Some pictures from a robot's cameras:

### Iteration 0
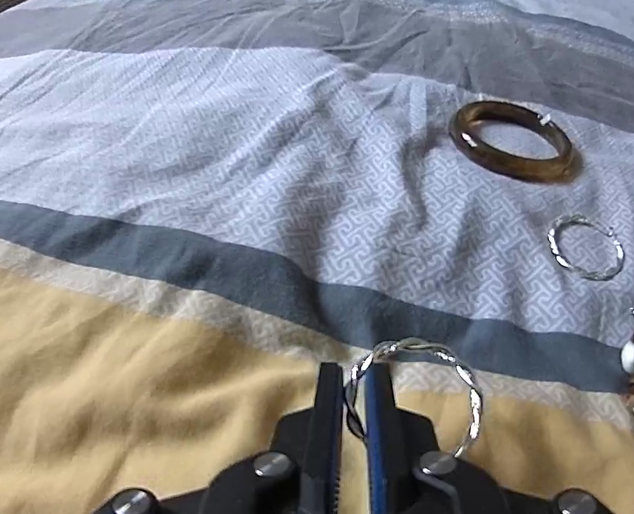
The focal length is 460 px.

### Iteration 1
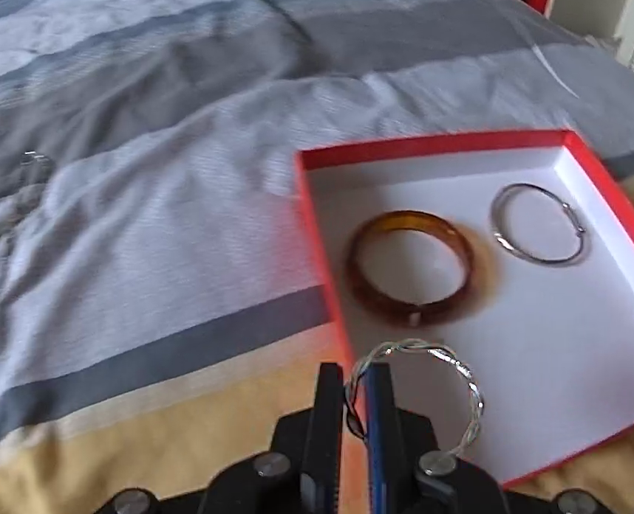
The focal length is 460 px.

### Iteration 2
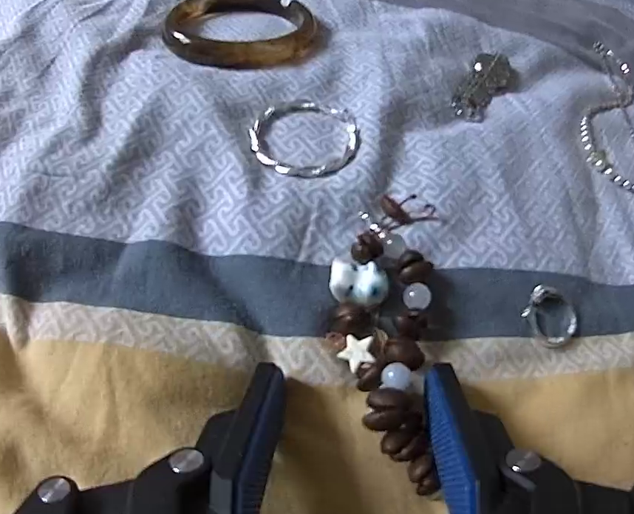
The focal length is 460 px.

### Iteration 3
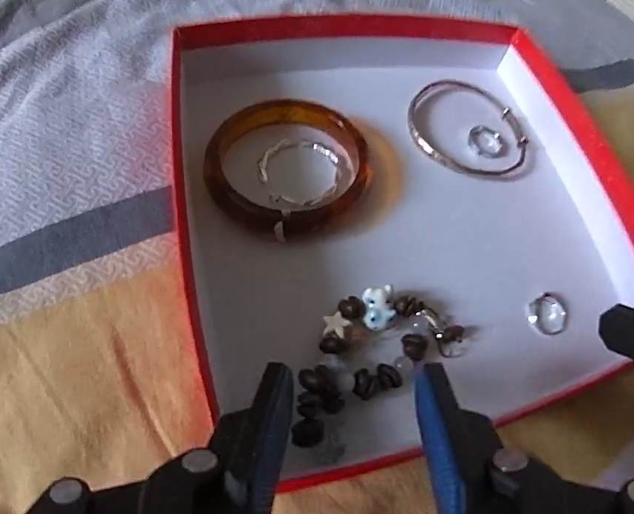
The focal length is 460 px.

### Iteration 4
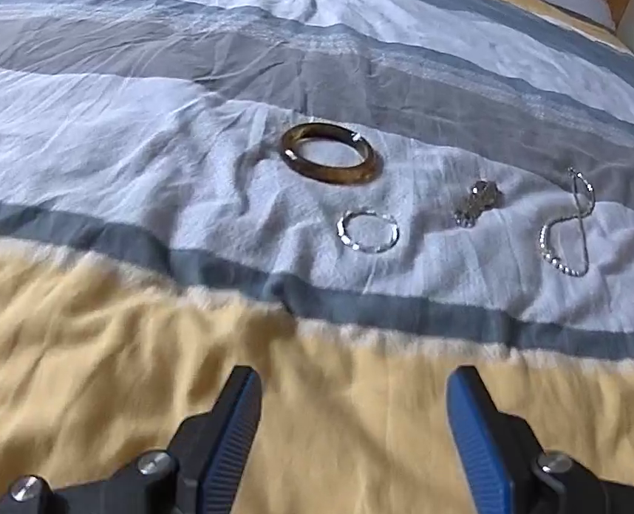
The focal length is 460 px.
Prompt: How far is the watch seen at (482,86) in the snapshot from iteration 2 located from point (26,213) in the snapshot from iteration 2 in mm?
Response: about 206 mm

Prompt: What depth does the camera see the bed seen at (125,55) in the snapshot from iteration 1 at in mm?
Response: about 419 mm

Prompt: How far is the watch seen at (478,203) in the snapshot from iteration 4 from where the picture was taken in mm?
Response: about 342 mm

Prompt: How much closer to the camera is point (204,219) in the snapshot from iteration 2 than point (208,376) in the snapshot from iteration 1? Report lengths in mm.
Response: 76 mm

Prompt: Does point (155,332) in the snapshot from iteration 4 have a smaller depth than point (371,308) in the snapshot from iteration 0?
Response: no

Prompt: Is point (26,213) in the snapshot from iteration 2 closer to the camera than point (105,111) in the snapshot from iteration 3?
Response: yes

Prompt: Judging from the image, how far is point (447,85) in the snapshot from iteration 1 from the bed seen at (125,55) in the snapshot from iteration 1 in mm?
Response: about 331 mm

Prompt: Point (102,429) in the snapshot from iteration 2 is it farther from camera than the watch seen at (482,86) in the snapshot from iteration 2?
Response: no

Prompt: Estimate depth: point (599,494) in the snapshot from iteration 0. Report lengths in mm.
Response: about 115 mm

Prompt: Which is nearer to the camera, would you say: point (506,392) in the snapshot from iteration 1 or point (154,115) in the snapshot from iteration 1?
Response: point (506,392) in the snapshot from iteration 1

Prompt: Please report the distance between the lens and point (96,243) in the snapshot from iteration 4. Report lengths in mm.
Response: about 242 mm

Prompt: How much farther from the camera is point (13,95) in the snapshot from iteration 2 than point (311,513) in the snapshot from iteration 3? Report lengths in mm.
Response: 21 mm

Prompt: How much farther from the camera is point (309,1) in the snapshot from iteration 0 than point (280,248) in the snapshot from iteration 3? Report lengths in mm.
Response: 210 mm

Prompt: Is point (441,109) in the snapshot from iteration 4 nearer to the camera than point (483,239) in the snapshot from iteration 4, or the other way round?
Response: point (483,239) in the snapshot from iteration 4

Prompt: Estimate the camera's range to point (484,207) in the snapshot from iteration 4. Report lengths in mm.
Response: about 341 mm

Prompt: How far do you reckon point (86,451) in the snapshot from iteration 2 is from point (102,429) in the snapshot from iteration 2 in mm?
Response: about 8 mm

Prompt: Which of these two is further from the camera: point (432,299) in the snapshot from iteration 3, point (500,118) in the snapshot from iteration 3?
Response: point (500,118) in the snapshot from iteration 3

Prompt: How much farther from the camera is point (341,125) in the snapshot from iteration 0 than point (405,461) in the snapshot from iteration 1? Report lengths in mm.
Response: 158 mm

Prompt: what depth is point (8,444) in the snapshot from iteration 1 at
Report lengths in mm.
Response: about 181 mm

